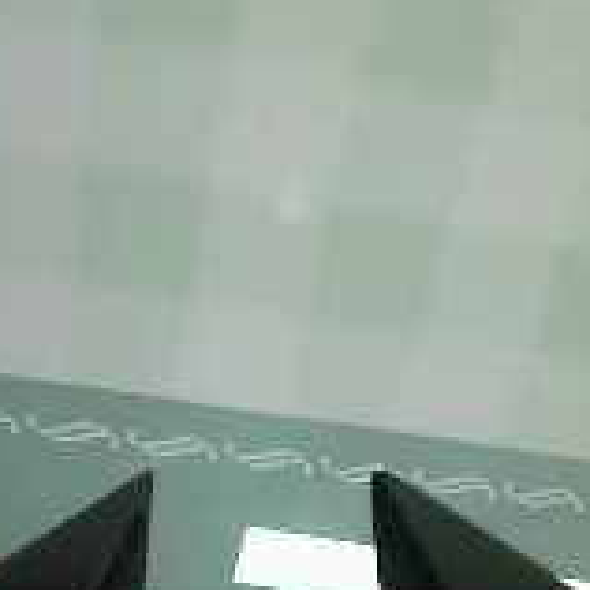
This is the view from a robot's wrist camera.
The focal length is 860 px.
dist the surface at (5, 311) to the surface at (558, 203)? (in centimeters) The 3D distance between the surface at (5, 311) and the surface at (558, 203) comes to 19.5 centimeters.
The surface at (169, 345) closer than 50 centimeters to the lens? yes
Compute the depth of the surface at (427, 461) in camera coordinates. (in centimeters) Measured from the camera, the surface at (427, 461) is 33.5 centimeters away.
